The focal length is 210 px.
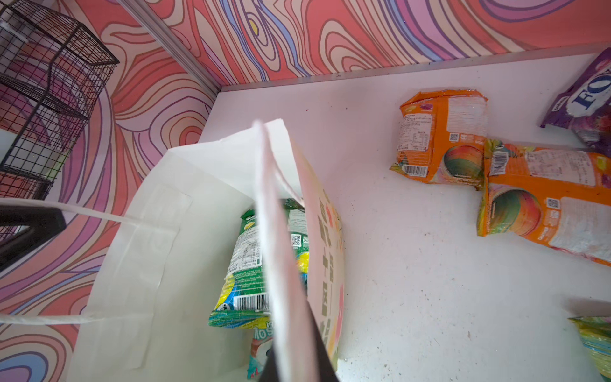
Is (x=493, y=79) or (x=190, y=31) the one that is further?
(x=190, y=31)

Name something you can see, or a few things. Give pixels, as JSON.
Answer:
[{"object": "yellow-green pouch", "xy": [595, 341]}]

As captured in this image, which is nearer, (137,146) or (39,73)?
(39,73)

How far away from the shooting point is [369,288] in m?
0.34

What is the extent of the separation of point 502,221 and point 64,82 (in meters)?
0.80

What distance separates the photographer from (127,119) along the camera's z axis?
0.56 metres

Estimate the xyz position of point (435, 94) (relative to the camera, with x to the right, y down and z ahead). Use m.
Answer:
(0.237, -0.150, 0.356)

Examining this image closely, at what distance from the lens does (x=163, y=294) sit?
0.22 metres

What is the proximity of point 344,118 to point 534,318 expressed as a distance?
0.39 meters

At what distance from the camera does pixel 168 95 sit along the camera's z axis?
634mm

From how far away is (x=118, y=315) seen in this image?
0.618 ft

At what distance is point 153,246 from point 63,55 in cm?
50.4

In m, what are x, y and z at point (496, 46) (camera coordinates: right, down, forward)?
(0.361, -0.238, 0.380)

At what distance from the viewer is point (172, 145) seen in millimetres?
662

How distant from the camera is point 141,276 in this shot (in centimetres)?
20.6

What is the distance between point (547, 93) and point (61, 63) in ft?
2.85

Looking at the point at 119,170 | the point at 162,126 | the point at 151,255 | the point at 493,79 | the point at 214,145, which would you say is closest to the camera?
the point at 214,145

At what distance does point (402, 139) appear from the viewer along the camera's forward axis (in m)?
0.35
